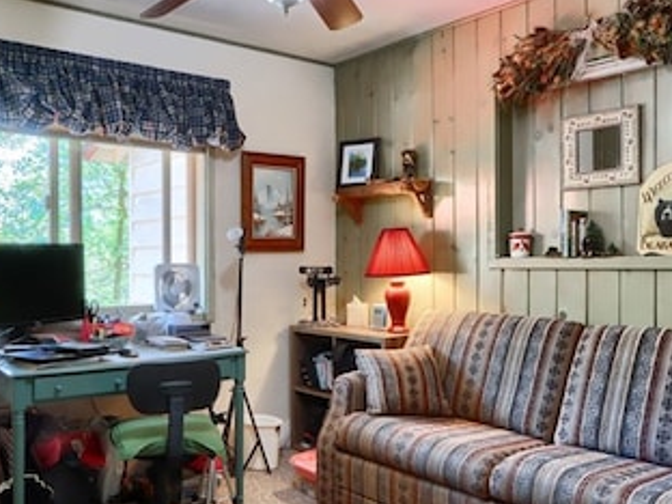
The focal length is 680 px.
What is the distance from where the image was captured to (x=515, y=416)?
313cm

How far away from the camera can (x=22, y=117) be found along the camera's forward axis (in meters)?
3.05

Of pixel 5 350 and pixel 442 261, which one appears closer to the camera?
pixel 5 350

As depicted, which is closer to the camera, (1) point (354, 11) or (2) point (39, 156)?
(1) point (354, 11)

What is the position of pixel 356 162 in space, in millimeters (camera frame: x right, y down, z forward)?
(108, -569, 4379)

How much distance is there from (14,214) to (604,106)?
2.90 m

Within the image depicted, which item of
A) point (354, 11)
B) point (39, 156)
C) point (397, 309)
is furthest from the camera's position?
point (397, 309)

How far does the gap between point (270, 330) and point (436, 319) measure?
1.10 meters

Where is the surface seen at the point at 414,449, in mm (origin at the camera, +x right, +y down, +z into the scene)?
(312, 822, 2872)

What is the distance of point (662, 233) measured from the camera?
10.5 ft

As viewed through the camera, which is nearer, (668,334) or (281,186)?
(668,334)

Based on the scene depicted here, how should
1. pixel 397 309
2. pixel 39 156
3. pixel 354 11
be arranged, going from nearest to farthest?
pixel 354 11
pixel 39 156
pixel 397 309

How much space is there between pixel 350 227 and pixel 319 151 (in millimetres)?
539

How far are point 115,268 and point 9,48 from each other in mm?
1243

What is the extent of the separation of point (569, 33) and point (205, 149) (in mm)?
1961

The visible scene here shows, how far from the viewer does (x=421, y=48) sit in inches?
161

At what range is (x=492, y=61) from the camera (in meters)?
3.75

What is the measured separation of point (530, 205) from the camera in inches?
147

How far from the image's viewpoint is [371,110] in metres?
4.39

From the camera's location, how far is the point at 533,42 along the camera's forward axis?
3.49m

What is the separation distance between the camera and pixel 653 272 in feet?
10.5

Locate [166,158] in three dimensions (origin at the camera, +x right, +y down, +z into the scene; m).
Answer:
(-0.99, -0.55, 3.84)

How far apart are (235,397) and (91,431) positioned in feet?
2.34
